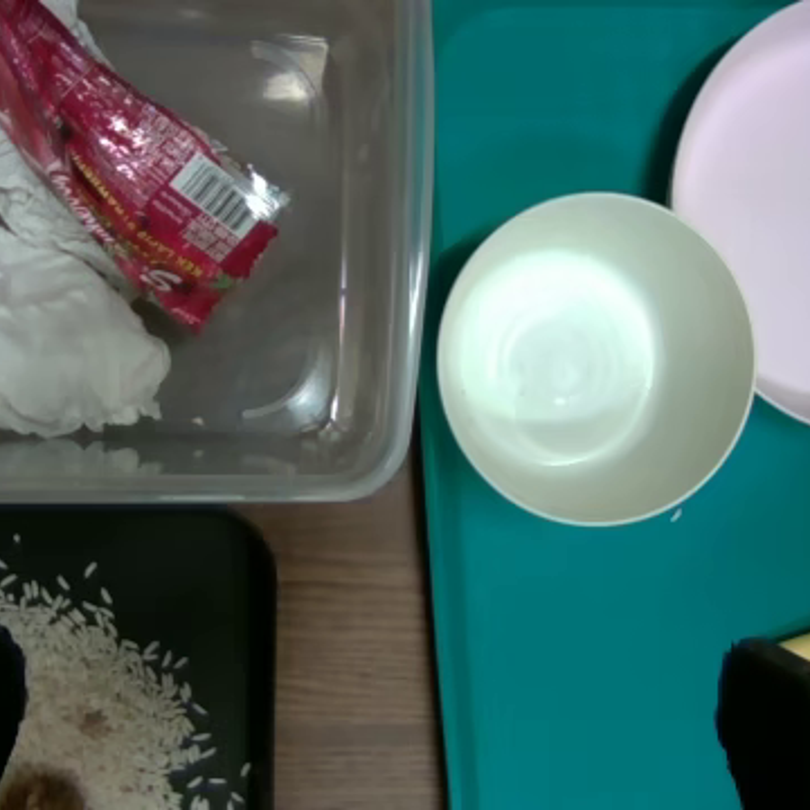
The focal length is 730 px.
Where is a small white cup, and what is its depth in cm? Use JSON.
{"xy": [592, 349], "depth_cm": 30.5}
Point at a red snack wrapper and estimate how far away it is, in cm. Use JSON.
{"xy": [178, 210], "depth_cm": 26.1}
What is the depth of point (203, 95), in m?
0.29
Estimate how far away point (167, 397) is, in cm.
28.6
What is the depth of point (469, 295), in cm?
28.6
